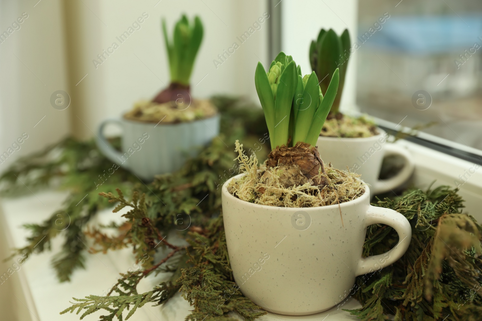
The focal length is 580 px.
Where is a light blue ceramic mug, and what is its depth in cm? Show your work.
Location: (156, 144)
Edges: (102, 152), (218, 133)
Apparent size = sqrt((218 - 102)^2 + (152 - 133)^2) = 118 px
Actual size ≈ 12.7 cm
Depth = focal length * actual size / apparent size = 580 * 12.7 / 118 = 62.4 cm
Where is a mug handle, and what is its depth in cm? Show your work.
Location: (396, 250)
Edges: (372, 272), (395, 211)
Apparent size = sqrt((395 - 372)^2 + (272 - 211)^2) = 65 px
Actual size ≈ 4.3 cm
Depth = focal length * actual size / apparent size = 580 * 4.3 / 65 = 38.4 cm
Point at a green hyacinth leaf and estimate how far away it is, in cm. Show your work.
Location: (265, 97)
Edges: (258, 62), (272, 136)
Apparent size = sqrt((272 - 258)^2 + (136 - 62)^2) = 75 px
Actual size ≈ 5.0 cm
Depth = focal length * actual size / apparent size = 580 * 5.0 / 75 = 38.7 cm
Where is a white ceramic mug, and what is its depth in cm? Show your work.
Location: (304, 251)
Edges: (229, 256), (409, 242)
Apparent size = sqrt((409 - 229)^2 + (256 - 242)^2) = 181 px
Actual size ≈ 11.8 cm
Depth = focal length * actual size / apparent size = 580 * 11.8 / 181 = 37.8 cm
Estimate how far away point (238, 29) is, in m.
0.838
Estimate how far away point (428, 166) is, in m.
0.504
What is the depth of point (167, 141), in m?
0.615
